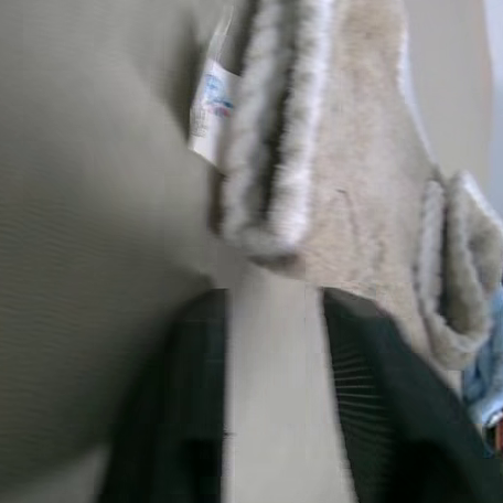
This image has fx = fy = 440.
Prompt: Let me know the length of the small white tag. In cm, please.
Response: At its longest, the small white tag measures roughly 2.0 cm.

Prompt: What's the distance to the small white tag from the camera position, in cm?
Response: The small white tag appears at a camera distance of 8.7 cm.

